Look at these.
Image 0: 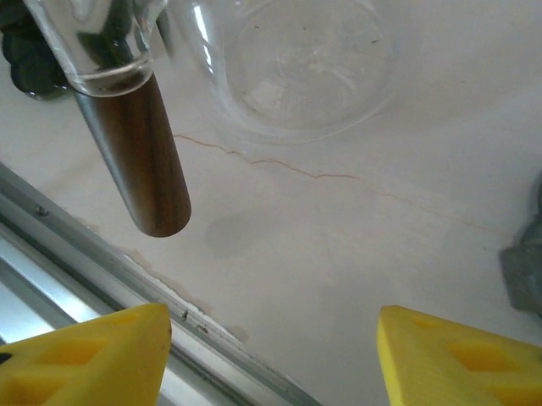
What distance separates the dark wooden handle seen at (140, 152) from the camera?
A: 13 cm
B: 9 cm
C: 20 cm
B
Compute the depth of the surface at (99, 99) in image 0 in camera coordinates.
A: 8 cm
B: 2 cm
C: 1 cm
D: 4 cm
A
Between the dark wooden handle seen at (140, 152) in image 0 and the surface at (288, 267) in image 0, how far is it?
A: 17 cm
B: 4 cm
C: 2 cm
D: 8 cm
D
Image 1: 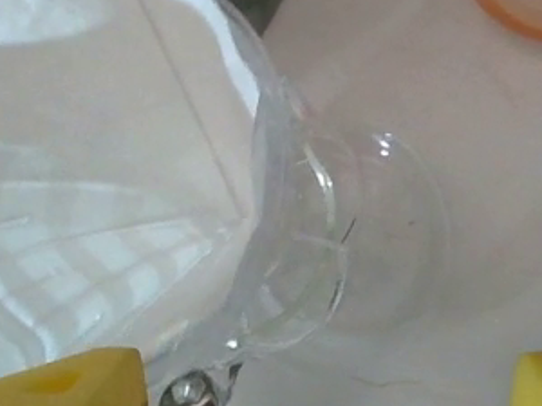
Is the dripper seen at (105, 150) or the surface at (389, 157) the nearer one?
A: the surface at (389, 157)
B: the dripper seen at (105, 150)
B
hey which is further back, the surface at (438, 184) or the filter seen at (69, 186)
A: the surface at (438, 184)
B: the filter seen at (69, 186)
A
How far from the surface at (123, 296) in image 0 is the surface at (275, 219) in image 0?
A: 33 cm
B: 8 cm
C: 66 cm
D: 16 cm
B
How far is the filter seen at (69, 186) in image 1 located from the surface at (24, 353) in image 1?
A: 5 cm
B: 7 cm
A
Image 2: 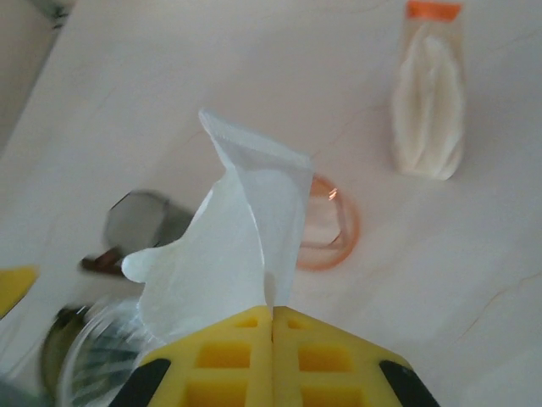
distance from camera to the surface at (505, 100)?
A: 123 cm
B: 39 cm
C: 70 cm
B
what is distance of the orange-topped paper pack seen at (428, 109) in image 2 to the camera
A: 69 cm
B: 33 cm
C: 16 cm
B
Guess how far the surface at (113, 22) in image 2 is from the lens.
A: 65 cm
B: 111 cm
A
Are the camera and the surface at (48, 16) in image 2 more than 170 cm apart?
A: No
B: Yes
A
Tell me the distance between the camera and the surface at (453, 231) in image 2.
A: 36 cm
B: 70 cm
A
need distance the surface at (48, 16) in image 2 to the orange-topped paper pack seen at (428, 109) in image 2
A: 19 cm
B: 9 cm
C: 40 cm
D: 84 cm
D
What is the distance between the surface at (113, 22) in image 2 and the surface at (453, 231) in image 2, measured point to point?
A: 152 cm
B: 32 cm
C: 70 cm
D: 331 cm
C
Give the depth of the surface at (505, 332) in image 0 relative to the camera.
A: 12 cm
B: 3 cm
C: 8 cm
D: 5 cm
A
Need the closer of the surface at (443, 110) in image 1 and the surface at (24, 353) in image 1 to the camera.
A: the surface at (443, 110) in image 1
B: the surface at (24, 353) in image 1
B
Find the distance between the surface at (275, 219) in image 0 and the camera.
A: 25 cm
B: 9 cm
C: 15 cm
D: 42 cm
C
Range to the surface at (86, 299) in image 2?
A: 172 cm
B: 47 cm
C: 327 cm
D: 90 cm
B
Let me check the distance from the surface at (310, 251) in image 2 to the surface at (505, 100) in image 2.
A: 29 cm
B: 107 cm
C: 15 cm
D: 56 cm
A
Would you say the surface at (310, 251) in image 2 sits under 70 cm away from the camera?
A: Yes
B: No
A
